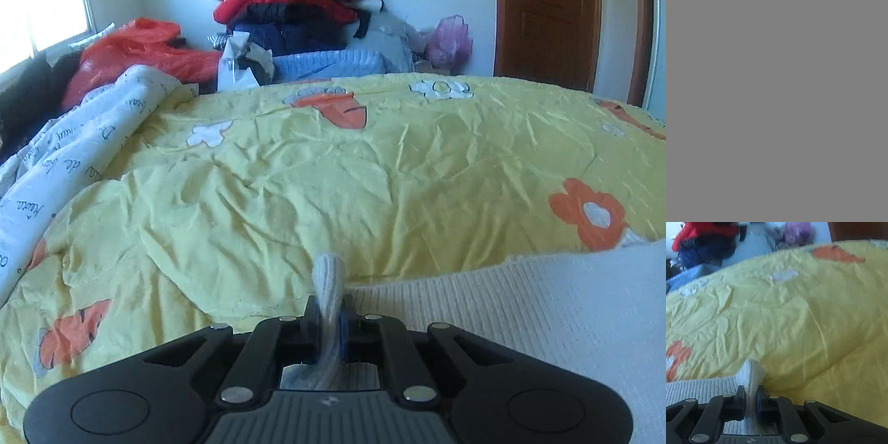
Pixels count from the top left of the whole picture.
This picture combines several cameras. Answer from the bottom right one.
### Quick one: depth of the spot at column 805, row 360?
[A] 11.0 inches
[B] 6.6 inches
B

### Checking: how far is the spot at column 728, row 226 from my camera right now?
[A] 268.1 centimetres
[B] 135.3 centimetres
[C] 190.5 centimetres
B

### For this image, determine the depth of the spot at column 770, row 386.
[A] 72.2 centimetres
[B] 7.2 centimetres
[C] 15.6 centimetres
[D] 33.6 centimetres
C

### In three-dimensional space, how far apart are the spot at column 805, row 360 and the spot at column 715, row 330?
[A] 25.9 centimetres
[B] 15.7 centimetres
B

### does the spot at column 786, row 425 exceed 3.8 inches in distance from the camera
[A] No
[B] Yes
A

